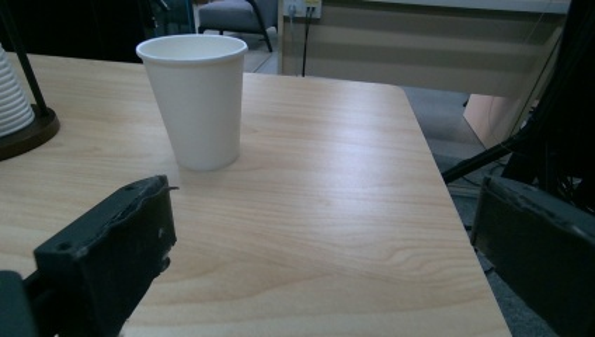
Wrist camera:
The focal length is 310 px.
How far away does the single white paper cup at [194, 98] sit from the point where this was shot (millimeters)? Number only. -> 205
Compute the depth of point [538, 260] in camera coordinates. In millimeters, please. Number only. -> 68
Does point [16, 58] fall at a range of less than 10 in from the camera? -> Nope
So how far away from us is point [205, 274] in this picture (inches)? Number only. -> 6.5
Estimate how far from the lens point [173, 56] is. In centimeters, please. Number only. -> 23.9
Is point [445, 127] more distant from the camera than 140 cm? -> Yep
